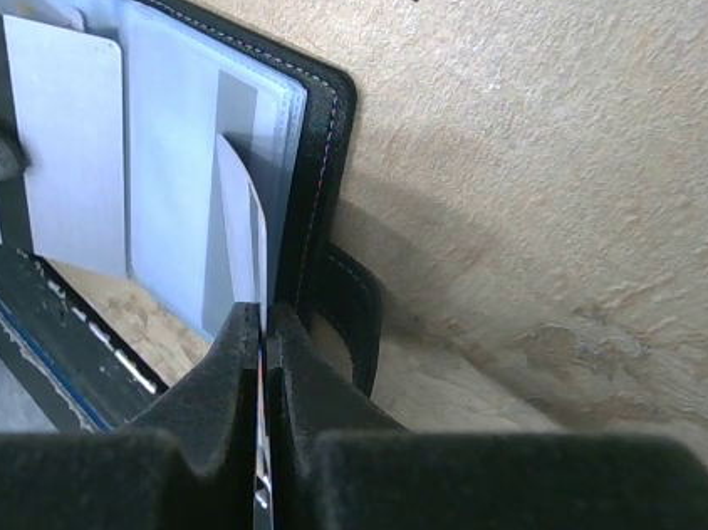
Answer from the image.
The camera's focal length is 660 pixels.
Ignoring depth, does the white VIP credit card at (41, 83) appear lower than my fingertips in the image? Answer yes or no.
no
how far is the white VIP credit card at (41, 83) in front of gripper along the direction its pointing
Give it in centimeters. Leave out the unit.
7.3
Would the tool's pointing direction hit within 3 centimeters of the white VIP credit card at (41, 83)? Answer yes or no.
no
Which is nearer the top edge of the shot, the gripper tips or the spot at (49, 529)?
the gripper tips
